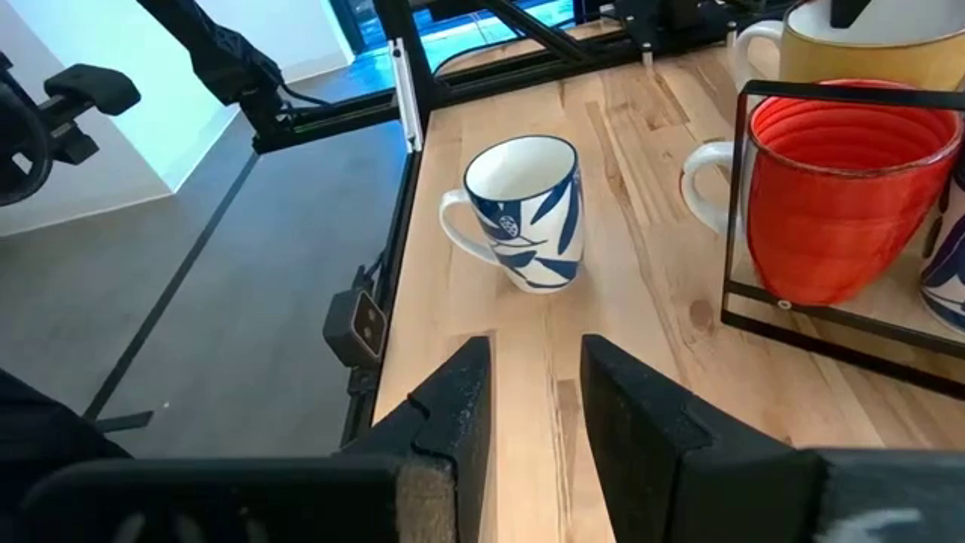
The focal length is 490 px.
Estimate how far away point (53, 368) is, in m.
2.015
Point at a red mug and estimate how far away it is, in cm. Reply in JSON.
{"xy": [849, 163], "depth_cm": 22.5}
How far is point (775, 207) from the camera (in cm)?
24.8
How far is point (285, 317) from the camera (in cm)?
186.6
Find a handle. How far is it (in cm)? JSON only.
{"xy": [457, 196], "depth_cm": 36.5}
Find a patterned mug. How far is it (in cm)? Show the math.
Pixel: (540, 263)
Opposite edges: (511, 139), (511, 278)
Size in pixels = 278 - 139 = 139 px
Actual size ~ 10.9 cm
Depth = focal length * actual size / size in pixels = 490 * 10.9 / 139 = 38.4 cm
